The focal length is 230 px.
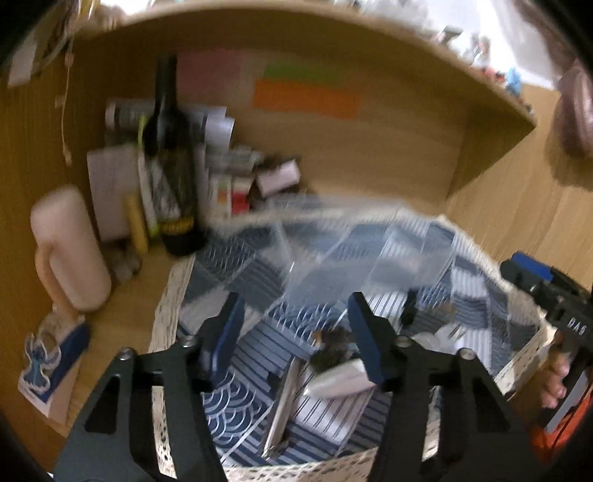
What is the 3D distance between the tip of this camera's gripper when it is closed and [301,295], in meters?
0.117

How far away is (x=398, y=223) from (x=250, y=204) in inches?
11.09

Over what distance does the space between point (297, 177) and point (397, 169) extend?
258mm

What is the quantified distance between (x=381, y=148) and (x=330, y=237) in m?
0.240

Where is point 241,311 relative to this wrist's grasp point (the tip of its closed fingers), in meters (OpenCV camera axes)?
(-0.027, 0.001, -0.024)

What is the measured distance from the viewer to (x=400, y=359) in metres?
0.067

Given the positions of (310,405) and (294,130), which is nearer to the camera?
(310,405)

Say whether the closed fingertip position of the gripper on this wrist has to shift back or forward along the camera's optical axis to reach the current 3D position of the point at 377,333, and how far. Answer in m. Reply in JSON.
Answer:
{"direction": "back", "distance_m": 0.049}

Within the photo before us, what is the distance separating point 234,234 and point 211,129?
16.9cm

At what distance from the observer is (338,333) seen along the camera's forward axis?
0.222m

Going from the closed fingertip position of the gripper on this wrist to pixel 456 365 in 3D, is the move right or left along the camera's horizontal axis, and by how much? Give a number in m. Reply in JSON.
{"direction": "right", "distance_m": 0.058}

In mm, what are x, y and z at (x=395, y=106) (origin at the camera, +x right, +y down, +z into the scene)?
(212, -285, 395)

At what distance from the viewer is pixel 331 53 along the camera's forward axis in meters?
0.315

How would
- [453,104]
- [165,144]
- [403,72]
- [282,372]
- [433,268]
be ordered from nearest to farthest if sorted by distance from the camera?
1. [282,372]
2. [165,144]
3. [433,268]
4. [403,72]
5. [453,104]

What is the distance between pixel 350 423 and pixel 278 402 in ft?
0.218

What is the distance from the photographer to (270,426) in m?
0.135

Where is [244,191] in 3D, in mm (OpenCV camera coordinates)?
(-86, -78, 358)

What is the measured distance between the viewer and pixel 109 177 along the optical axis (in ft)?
0.800

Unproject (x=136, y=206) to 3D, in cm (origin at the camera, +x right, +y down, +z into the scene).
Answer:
(-23.6, -4.8, 27.1)

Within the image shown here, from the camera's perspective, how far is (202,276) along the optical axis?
0.277m

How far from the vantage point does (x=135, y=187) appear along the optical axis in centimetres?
27.8

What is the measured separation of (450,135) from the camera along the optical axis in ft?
1.417

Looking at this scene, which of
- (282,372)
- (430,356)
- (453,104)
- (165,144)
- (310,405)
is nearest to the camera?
(430,356)

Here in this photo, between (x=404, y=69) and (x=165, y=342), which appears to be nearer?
(x=165, y=342)

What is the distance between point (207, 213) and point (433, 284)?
0.387 metres

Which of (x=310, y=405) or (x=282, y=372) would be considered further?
(x=282, y=372)

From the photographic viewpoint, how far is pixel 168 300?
0.769ft
